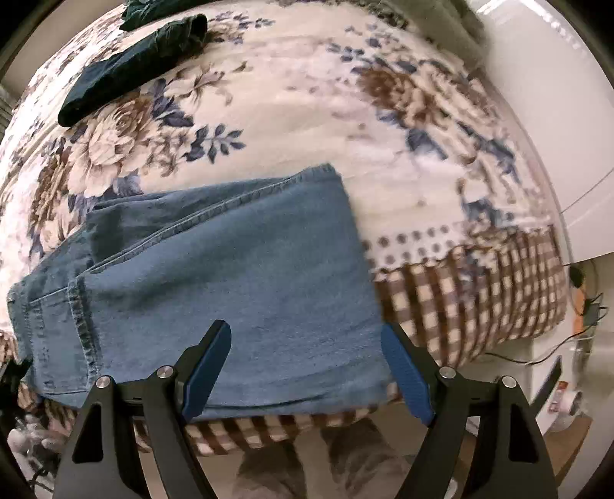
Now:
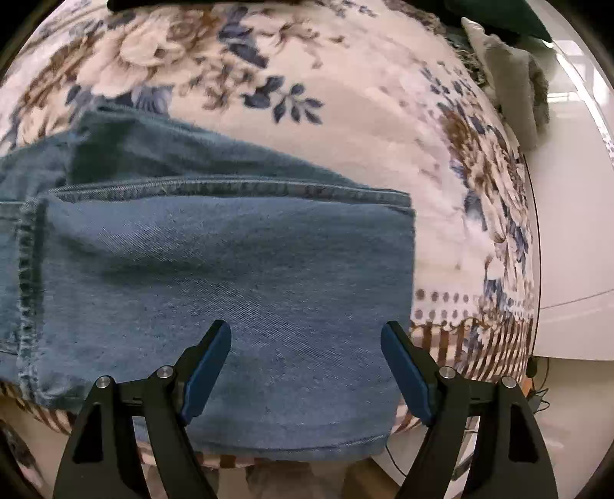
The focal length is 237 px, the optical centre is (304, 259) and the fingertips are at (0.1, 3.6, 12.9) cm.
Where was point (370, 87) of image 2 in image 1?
[278, 93]
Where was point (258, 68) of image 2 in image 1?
[188, 128]
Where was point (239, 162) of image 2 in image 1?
[193, 204]
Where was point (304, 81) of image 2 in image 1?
[223, 120]
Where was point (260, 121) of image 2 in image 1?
[202, 167]
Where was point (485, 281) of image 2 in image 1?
[464, 205]
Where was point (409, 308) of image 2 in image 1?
[367, 256]
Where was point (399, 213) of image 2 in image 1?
[322, 184]
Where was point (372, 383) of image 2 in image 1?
[342, 332]
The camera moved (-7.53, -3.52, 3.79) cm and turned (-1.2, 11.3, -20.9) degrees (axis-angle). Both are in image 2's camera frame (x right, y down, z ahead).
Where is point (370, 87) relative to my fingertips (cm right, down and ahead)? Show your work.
Match in image 1: (278, 93)
Lens distortion: too large to triangulate
Depth: about 20.5 cm
Right of the camera: about 7.3 cm
Down from the camera: about -19.1 cm
Offset = (right, down, depth) - fingertips = (7.3, -19.1, 20.5) - (0.1, 3.6, 12.9) = (7.2, -22.7, 7.6) cm
Is that point where the fingertips would close? no
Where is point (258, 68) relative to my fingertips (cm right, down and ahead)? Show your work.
Match in image 1: (188, 128)
Lens distortion: too large to triangulate
Depth: about 16.4 cm
Right of the camera: about -4.2 cm
Down from the camera: about -17.7 cm
Offset = (right, down, depth) - fingertips = (-4.2, -17.7, 16.4) - (0.1, 3.6, 12.9) = (-4.3, -21.3, 3.5) cm
Is that point where the fingertips would close? no
